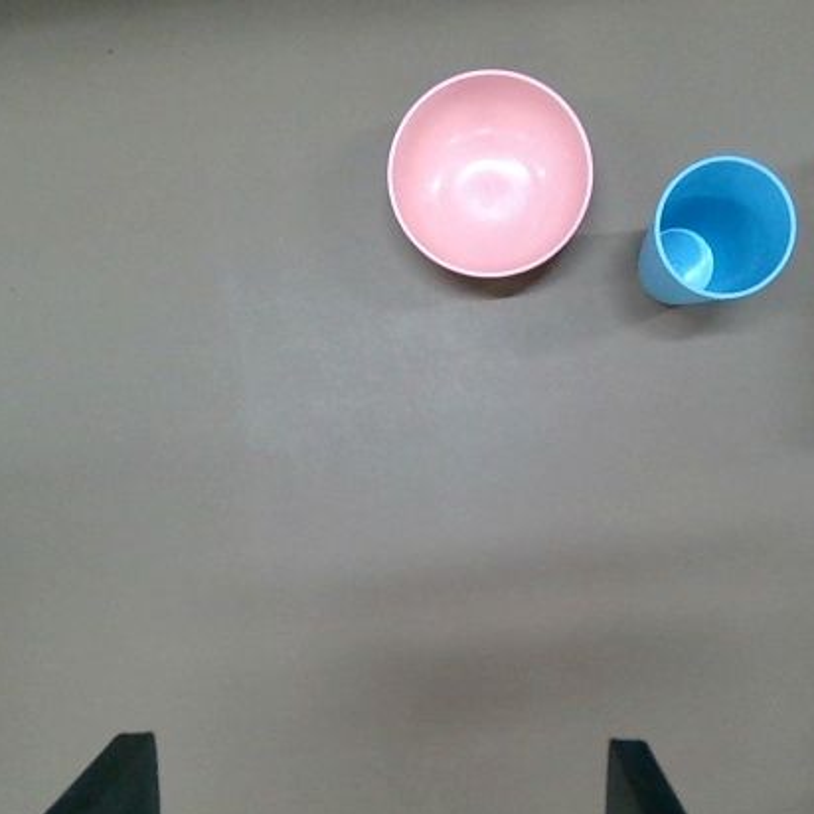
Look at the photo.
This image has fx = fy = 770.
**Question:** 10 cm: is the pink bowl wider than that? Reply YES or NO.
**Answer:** YES.

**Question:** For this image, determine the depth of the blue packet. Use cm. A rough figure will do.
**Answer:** Not in the image.

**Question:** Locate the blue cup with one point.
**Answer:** column 724, row 232

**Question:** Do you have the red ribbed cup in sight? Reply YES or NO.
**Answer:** NO.

